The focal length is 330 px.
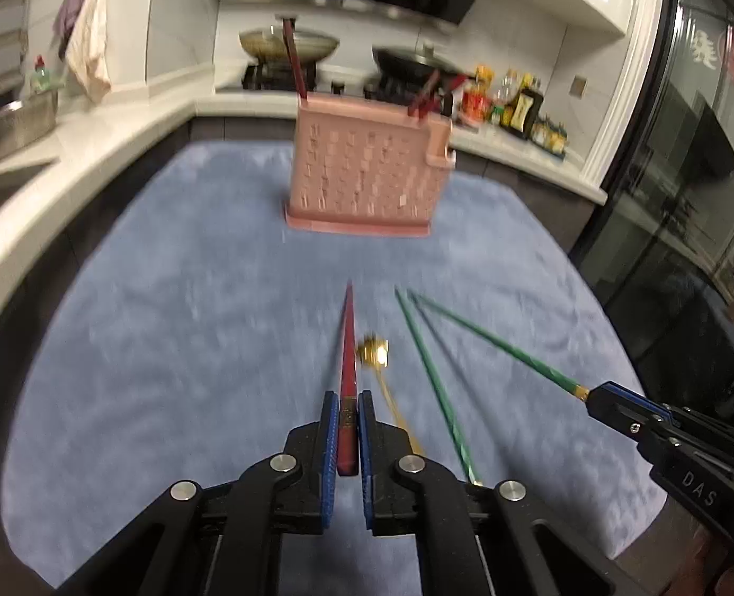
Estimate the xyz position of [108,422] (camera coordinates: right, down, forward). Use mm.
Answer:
(-186, 88, 167)

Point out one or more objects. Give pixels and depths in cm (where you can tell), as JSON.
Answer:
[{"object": "pink perforated utensil holder", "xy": [368, 175], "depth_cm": 33.7}, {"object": "red chopstick", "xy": [348, 342]}, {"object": "blue mat", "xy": [162, 316], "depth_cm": 24.4}, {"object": "dark glass door", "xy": [691, 194]}]

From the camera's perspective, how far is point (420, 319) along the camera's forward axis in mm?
309

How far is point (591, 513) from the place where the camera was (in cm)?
19.0

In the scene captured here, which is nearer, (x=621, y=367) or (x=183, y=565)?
(x=183, y=565)

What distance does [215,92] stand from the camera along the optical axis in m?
0.656

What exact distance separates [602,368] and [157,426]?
466 mm

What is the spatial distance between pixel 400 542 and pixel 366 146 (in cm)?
34.6

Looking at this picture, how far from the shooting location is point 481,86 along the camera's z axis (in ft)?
3.643

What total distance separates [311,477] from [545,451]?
9.90 inches

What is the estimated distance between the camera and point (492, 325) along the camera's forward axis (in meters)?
0.327

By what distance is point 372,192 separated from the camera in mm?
355

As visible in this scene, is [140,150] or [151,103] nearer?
[140,150]

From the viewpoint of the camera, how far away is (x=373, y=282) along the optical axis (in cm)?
33.1

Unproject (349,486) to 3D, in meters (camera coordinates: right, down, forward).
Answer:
(-0.010, 0.123, 0.187)

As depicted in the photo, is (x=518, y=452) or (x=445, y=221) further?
(x=445, y=221)

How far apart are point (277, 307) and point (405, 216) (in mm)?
201

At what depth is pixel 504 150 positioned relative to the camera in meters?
0.792
